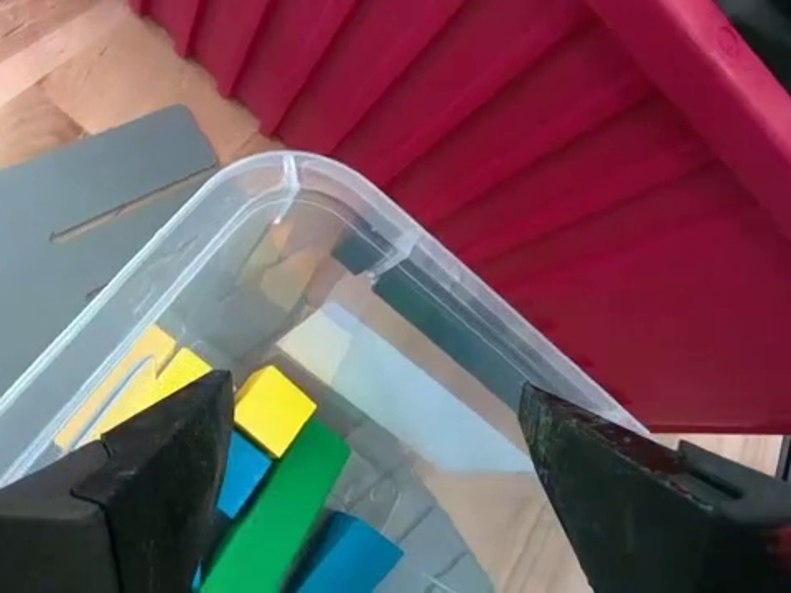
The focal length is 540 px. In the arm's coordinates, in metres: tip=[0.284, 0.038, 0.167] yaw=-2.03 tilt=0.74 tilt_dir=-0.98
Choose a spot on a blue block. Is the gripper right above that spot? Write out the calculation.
Blue block: at (356, 554)
Going straight down, the gripper lands at: (197, 430)
Error right in the image ~ 0.066 m
Error up in the image ~ -0.055 m
Image right, in the arm's axes = (cos(yaw), sin(yaw)) = (cos(-2.03), sin(-2.03)) = (-0.443, -0.896)
Image up, in the arm's axes = (-sin(yaw), cos(yaw)) = (0.896, -0.443)
Move = error right * image right + error up * image up = 0.066 * (-0.443, -0.896) + (-0.055) * (0.896, -0.443) = (-0.079, -0.035) m
New position = tip + move = (0.284, 0.038) + (-0.079, -0.035) = (0.205, 0.003) m
Length of the move = sqrt((-0.079)**2 + (-0.035)**2) = 0.086 m
Lined up (within 0.02 m)? 0.086 >= 0.02, so no
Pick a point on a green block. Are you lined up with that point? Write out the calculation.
Green block: at (269, 536)
Going straight down, the gripper lands at: (197, 430)
Error right in the image ~ 0.024 m
Error up in the image ~ -0.045 m
Image right, in the arm's axes = (cos(yaw), sin(yaw)) = (cos(-2.03), sin(-2.03)) = (-0.443, -0.896)
Image up, in the arm's axes = (-sin(yaw), cos(yaw)) = (0.896, -0.443)
Move = error right * image right + error up * image up = 0.024 * (-0.443, -0.896) + (-0.045) * (0.896, -0.443) = (-0.051, -0.002) m
New position = tip + move = (0.284, 0.038) + (-0.051, -0.002) = (0.233, 0.036) m
Length of the move = sqrt((-0.051)**2 + (-0.002)**2) = 0.051 m
Lined up (within 0.02 m)? 0.051 >= 0.02, so no
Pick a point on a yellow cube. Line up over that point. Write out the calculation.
Yellow cube: at (276, 406)
Going straight down, the gripper lands at: (197, 430)
Error right in the image ~ 0.023 m
Error up in the image ~ 0.009 m
Image right, in the arm's axes = (cos(yaw), sin(yaw)) = (cos(-2.03), sin(-2.03)) = (-0.443, -0.896)
Image up, in the arm's axes = (-sin(yaw), cos(yaw)) = (0.896, -0.443)
Move = error right * image right + error up * image up = 0.023 * (-0.443, -0.896) + 0.009 * (0.896, -0.443) = (-0.002, -0.025) m
New position = tip + move = (0.284, 0.038) + (-0.002, -0.025) = (0.282, 0.013) m
Length of the move = sqrt((-0.002)**2 + (-0.025)**2) = 0.025 m
Lined up already (within 0.02 m)? 0.025 >= 0.02, so no
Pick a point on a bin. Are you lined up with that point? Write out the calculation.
Bin: at (363, 294)
Going straight down, the gripper lands at: (197, 430)
Error right in the image ~ 0.026 m
Error up in the image ~ 0.038 m
Image right, in the arm's axes = (cos(yaw), sin(yaw)) = (cos(-2.03), sin(-2.03)) = (-0.443, -0.896)
Image up, in the arm's axes = (-sin(yaw), cos(yaw)) = (0.896, -0.443)
Move = error right * image right + error up * image up = 0.026 * (-0.443, -0.896) + 0.038 * (0.896, -0.443) = (0.023, -0.040) m
New position = tip + move = (0.284, 0.038) + (0.023, -0.040) = (0.307, -0.002) m
Length of the move = sqrt(0.023**2 + (-0.040)**2) = 0.046 m
Lined up (within 0.02 m)? 0.046 >= 0.02, so no
